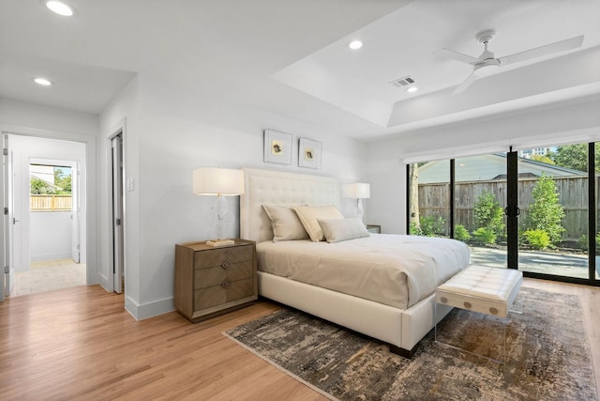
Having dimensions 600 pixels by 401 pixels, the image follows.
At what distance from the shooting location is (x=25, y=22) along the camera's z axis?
1.94 m

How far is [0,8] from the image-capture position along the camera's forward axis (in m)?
1.80

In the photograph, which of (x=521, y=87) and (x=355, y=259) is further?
(x=521, y=87)

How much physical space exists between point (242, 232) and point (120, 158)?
1.83 m

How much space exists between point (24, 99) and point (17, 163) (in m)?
2.16

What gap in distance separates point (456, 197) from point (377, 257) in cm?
326

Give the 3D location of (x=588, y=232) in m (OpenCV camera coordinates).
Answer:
(3.86, 0.43, 3.79)

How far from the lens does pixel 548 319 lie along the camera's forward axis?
264cm

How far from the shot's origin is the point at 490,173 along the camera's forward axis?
176 inches

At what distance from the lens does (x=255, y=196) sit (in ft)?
11.7

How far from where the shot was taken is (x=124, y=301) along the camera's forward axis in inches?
126

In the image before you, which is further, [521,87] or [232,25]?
[521,87]

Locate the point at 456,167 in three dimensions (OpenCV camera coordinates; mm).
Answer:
(2635, -554, 4770)

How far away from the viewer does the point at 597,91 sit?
3.33m

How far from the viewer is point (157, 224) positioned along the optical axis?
111 inches

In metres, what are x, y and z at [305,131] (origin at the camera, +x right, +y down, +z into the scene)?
(0.08, -1.08, 4.46)

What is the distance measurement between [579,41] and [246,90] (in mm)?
2989

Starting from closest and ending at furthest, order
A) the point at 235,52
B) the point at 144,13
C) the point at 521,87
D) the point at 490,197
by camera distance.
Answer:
the point at 144,13
the point at 235,52
the point at 521,87
the point at 490,197

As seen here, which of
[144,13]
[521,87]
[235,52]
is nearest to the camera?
[144,13]

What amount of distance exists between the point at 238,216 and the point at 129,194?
1188 mm

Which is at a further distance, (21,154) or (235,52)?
(21,154)

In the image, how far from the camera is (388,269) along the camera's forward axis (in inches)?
82.7

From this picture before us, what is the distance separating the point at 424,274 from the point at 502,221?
3.06 meters
